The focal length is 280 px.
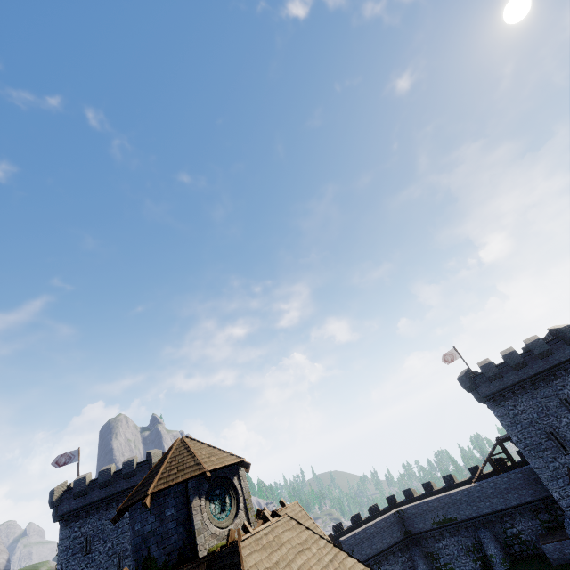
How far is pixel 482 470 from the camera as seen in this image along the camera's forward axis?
1303 inches

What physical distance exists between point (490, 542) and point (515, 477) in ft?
23.8

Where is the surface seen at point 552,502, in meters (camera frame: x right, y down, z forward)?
(27.12, 22.06, 28.88)

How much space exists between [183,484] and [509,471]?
3697 centimetres

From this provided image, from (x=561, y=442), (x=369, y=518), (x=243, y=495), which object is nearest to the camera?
(x=243, y=495)

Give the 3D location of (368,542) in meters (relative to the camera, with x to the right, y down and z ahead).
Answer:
(9.99, 30.93, 34.19)

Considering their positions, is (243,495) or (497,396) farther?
(497,396)

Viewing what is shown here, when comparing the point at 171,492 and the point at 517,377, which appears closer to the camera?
the point at 171,492

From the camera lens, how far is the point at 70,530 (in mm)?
30484

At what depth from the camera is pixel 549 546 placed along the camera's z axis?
26.8 m

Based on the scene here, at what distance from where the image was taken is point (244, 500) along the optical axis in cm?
1406

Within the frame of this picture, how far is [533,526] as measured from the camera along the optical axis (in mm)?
29266

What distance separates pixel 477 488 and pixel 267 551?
110ft

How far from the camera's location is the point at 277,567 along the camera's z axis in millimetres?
10266

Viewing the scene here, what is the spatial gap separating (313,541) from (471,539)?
32917mm

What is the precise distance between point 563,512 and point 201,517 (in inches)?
1470

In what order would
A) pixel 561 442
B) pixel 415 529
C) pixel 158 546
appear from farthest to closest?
pixel 415 529 > pixel 561 442 > pixel 158 546

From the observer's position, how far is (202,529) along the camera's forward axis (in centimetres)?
1188

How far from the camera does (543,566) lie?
1050 inches

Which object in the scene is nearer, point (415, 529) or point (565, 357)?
point (565, 357)

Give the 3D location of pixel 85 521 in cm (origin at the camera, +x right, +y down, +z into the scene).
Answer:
(-2174, 2571, 3098)

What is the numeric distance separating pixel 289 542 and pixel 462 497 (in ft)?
107

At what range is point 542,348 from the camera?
1134 inches
